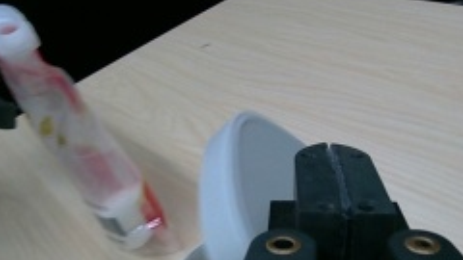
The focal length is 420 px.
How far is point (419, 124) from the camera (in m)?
0.38
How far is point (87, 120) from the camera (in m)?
0.25
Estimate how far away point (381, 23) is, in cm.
53.2
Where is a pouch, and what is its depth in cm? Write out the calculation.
Pixel: (72, 139)
Edge pixels: (47, 146), (93, 114)
Size in pixels = √((93 − 47)² + (146 − 114)²) = 56 px
Real size ≈ 3.3 cm
Depth = focal length × real size ÷ size in pixels = 420 × 3.3 ÷ 56 = 24.8 cm
